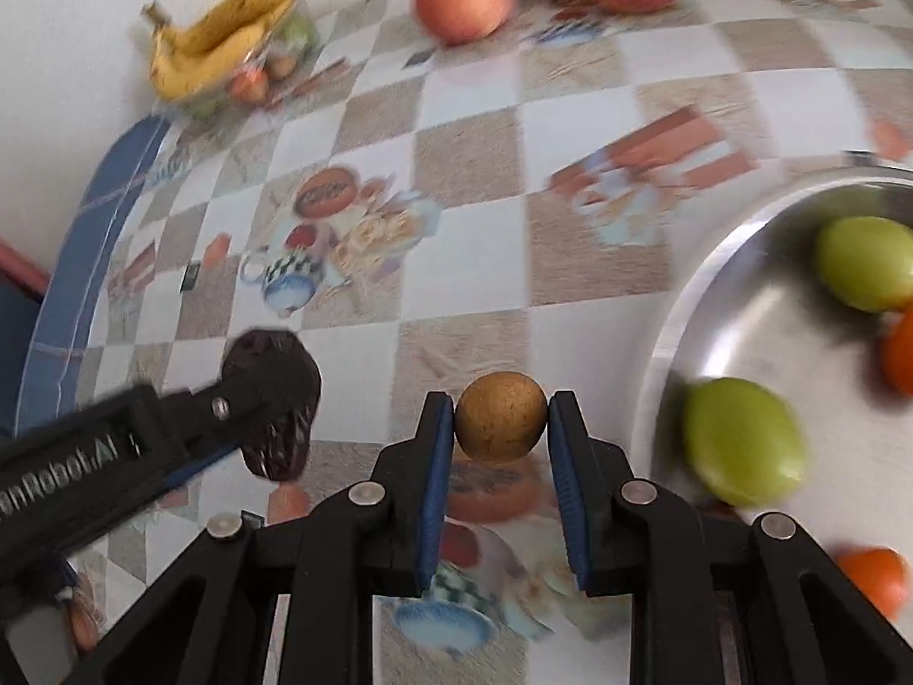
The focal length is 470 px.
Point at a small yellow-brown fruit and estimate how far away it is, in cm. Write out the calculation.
Pixel: (503, 407)
Opposite edges: (501, 372), (501, 462)
Size in pixels = 462 - 372 = 90 px
Actual size: about 2.4 cm
Depth = focal length * actual size / size in pixels = 470 * 2.4 / 90 = 12.5 cm
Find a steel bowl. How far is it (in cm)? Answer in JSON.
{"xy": [790, 334], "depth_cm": 16.6}
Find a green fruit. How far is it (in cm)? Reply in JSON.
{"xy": [744, 445], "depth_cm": 12.9}
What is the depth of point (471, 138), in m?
0.26
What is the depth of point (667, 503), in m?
0.07
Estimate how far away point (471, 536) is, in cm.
17.3
